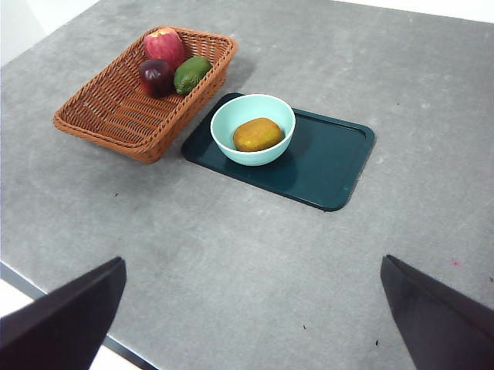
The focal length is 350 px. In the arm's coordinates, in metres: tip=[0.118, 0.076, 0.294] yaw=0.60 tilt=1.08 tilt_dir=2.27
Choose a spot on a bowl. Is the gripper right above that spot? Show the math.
Bowl: pixel (244, 108)
Going straight down, the gripper lands: below the picture
Offset right in the picture ≈ -0.051 m
Offset up in the picture ≈ 0.370 m
Picture right, in the arm's axes = (cos(yaw), sin(yaw)) = (cos(0.60), sin(0.60)) = (0.825, 0.565)
Picture up, in the arm's axes = (-sin(yaw), cos(yaw)) = (-0.565, 0.825)
Move = offset right * picture right + offset up * picture up = -0.051 * (0.825, 0.565) + 0.370 * (-0.565, 0.825) = (-0.251, 0.276) m
Target = tip + move = (0.118, 0.076) + (-0.251, 0.276) = (-0.133, 0.352) m
Length of the move = sqrt((-0.251)^2 + 0.276^2) = 0.373 m
Lined up (within 0.02 m)? 0.373 >= 0.02, so no
